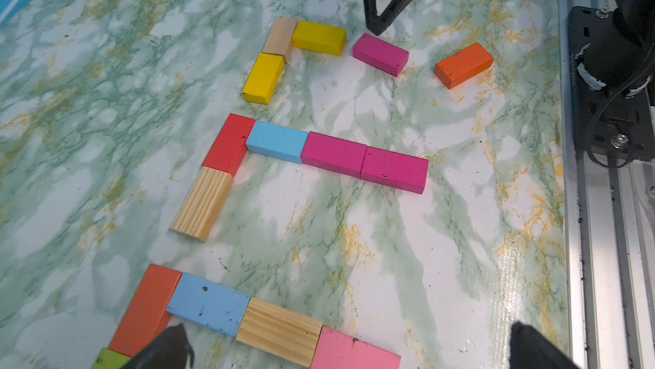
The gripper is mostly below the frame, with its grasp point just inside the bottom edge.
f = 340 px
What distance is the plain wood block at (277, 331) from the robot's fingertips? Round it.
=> 18 centimeters
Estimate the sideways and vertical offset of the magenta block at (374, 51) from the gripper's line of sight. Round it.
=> 4 centimeters right / 1 centimeter up
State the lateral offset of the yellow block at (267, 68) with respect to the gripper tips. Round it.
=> 8 centimeters left
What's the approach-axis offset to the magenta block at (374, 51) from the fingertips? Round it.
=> 33 centimeters
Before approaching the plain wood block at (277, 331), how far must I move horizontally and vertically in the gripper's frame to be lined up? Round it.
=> 5 centimeters left, 14 centimeters down
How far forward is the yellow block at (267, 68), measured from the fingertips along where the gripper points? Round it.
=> 32 centimeters
